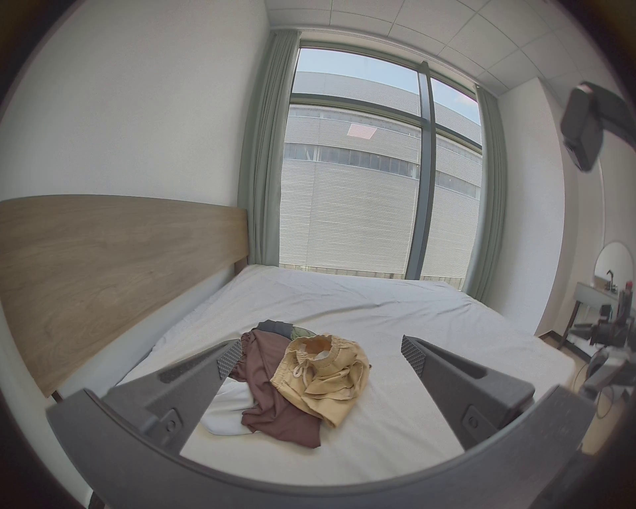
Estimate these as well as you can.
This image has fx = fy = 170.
- How far away does pixel [298, 406] sit from the point where this was shot? Give it in feet. Just the number.
= 1.1
- Depth estimate for pixel [475, 241], please. Give it in feet. Just the number.
= 4.8
- Please identify which of pixel [237, 282] and pixel [390, 229] is nearest the camera.
= pixel [237, 282]
- Estimate the camera's range to pixel [453, 234]. Give it in feet. Just the number.
= 5.0
- What is the depth value of pixel [451, 230]? Give it in feet. Just the number.
= 5.0
- What distance separates pixel [409, 282] from the camera? Give it in feet. Just the number.
= 4.7
- Say how far pixel [475, 241] is from pixel [453, 234]. Give it in feet. Just the number.
= 0.9
